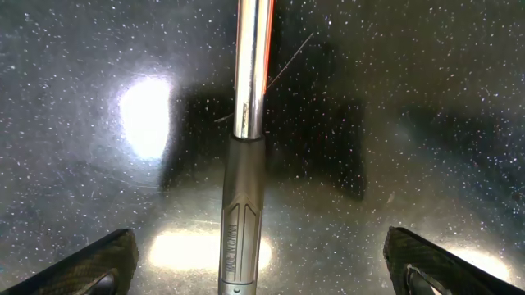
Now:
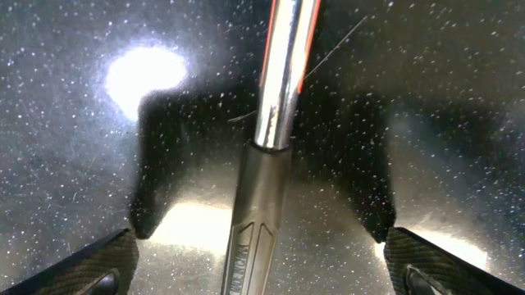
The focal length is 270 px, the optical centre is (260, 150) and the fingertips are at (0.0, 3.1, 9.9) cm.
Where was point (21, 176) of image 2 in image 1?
[50, 178]
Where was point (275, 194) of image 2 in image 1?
[254, 179]
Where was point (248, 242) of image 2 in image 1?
[236, 222]
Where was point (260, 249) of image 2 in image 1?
[247, 228]
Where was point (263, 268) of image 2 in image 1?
[252, 247]
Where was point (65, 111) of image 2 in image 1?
[85, 122]
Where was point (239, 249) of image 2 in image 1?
[229, 229]
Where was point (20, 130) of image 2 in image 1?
[51, 140]
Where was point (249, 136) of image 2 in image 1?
[230, 131]
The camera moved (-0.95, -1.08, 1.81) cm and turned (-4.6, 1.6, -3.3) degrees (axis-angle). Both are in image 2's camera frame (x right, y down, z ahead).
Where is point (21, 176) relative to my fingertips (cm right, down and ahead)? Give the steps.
In image 1: (50, 178)
Lens distortion: small
Corrected for the turn = (50, 178) rotated by (4.6, -1.6, 3.3) degrees = (38, 144)
Shift in y = 144 - 176 = -32 px
Pixels from centre = 144 - 150 = -6 px
Depth = (focal length * move down - pixels from centre * move ahead) / shift = (270 * (-1.08) - (-6) * 1.81) / (-32) = (-291.6 - (-10.86)) / (-32) = -280.74 / (-32) = 8.8 cm
Right of the camera = (x - centre x) * depth / focal length = (21 - 260) * 8.8 / 270 = -7.8 cm
Down from the camera = (y - centre y) * depth / focal length = (176 - 150) * 8.8 / 270 = 0.8 cm
From the fingertips = (right, down, depth) - fingertips = (-7.8, 0.8, 8.8) - (0.0, 3.1, 9.9) = (-7.8, -2.3, -1.1) cm
Between the fingers? no
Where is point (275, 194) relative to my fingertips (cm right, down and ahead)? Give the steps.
In image 1: (254, 179)
Lens distortion: small
Corrected for the turn = (254, 179) rotated by (4.6, -1.6, 3.3) degrees = (245, 157)
Shift in y = 157 - 194 = -37 px
Pixels from centre = 157 - 150 = 7 px
Depth = (focal length * move down - pixels from centre * move ahead) / shift = (270 * (-1.08) - 7 * 1.81) / (-37) = (-291.6 - 12.67) / (-37) = -304.27 / (-37) = 8.2 cm
Right of the camera = (x - centre x) * depth / focal length = (275 - 260) * 8.2 / 270 = 0.5 cm
Down from the camera = (y - centre y) * depth / focal length = (194 - 150) * 8.2 / 270 = 1.3 cm
From the fingertips = (right, down, depth) - fingertips = (0.5, 1.3, 8.2) - (0.0, 3.1, 9.9) = (0.5, -1.8, -1.7) cm
Between the fingers? no
